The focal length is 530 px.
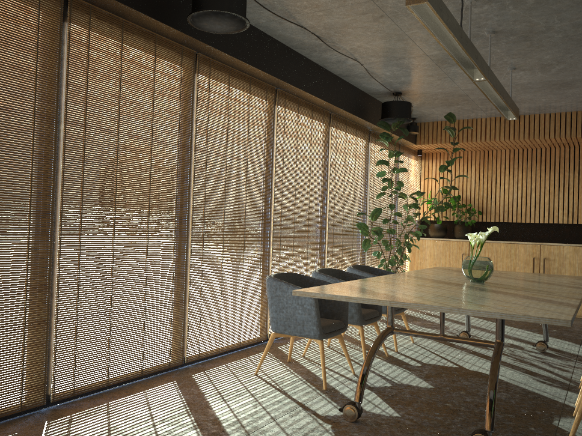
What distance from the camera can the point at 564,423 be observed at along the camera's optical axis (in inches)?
157

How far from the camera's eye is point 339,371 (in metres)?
5.21

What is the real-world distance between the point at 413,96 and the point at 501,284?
4.20 m

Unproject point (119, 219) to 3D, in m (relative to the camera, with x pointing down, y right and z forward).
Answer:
(0.01, -1.42, 4.42)

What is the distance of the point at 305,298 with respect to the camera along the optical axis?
4.69 meters

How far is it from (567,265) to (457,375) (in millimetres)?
5296

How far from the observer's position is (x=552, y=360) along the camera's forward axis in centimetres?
603

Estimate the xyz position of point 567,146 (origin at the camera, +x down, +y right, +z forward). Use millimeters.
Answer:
(-1320, 5086, 9832)

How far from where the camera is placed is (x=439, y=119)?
991 centimetres

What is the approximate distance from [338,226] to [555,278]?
122 inches

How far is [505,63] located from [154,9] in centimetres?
433

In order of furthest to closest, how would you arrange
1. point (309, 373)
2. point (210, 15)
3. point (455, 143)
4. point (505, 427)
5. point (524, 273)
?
point (455, 143) > point (524, 273) > point (309, 373) > point (210, 15) > point (505, 427)

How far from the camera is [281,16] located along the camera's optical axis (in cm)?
532

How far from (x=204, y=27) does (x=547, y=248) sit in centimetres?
765

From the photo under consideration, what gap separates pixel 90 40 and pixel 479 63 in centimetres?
332

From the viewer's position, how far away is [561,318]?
3044 millimetres

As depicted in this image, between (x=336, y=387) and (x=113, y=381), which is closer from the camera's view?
(x=113, y=381)

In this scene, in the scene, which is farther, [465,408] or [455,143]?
[455,143]

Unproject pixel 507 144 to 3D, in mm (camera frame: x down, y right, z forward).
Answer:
(-1358, 3997, 9861)

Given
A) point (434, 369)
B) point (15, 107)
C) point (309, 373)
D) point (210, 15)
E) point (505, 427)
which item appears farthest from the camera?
point (434, 369)

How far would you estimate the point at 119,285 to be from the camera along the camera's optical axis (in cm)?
444

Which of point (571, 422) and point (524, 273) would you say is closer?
point (571, 422)

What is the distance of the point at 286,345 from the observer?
20.5 feet
